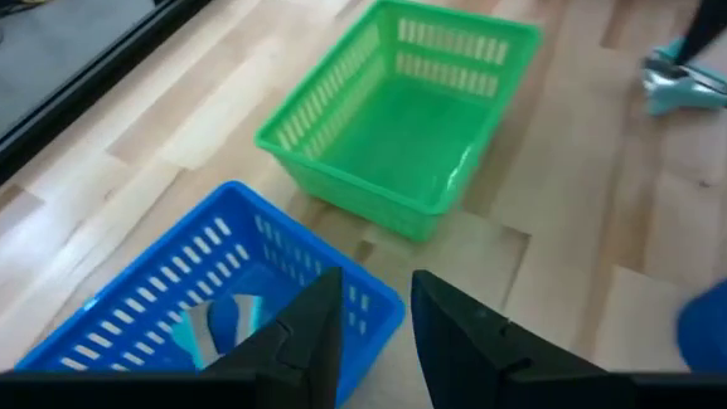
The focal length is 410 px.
Question: what sideways move puts the gripper in line with the blue basket at pixel <237, 249>?
Answer: 2.7 inches to the left

Question: What is the remaining forward travel for the fingers to reach the blue basket at pixel <237, 249>?
Answer: 4.4 inches

